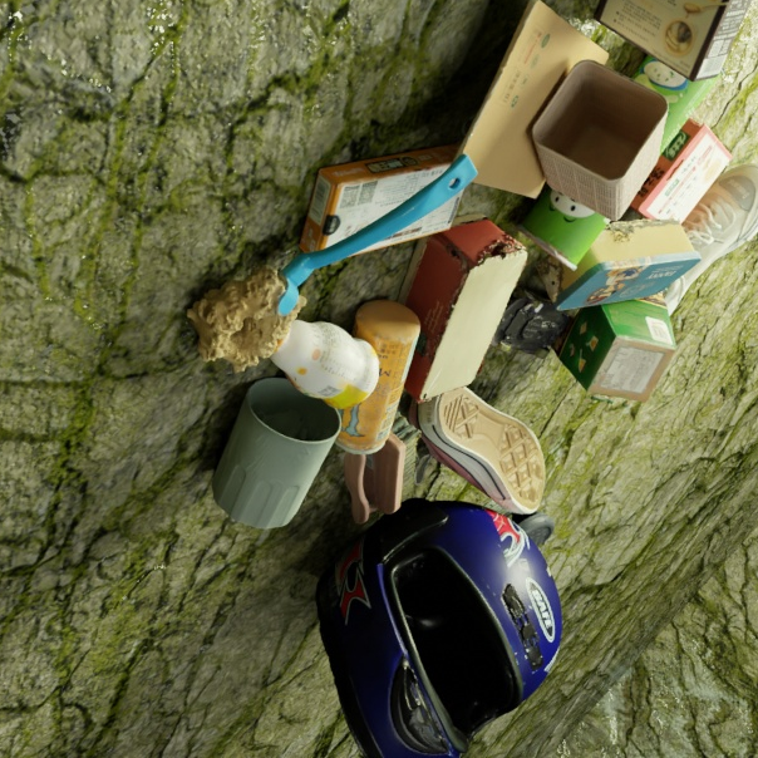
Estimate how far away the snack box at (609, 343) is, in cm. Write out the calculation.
Opposite edges: (556, 349), (676, 349)
Actual size across the line of sight ~ 13.3 cm
Size in pixels = 676 - 556 = 120 px
Focal length ~ 1150 px
Distance from the camera = focal length * actual size / size in pixels = 1150 * 13.3 / 120 = 127.5 cm
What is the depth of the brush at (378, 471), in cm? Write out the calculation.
Opposite edges: (392, 430), (392, 514)
Actual size across the line of sight ~ 8.4 cm
Size in pixels = 514 - 430 = 84 px
Distance from the camera = focal length * actual size / size in pixels = 1150 * 8.4 / 84 = 115.0 cm
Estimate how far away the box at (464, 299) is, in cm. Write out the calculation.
Opposite edges: (490, 220), (412, 397)
Actual size across the line of sight ~ 17.9 cm
Size in pixels = sqrt((490 - 412)**2 + (397 - 220)**2) = 193 px
Distance from the camera = focal length * actual size / size in pixels = 1150 * 17.9 / 193 = 106.7 cm
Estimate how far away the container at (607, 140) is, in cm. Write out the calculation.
Opposite edges: (630, 79), (565, 196)
Actual size across the line of sight ~ 11.7 cm
Size in pixels = sqrt((630 - 565)**2 + (196 - 79)**2) = 134 px
Distance from the camera = focal length * actual size / size in pixels = 1150 * 11.7 / 134 = 100.4 cm
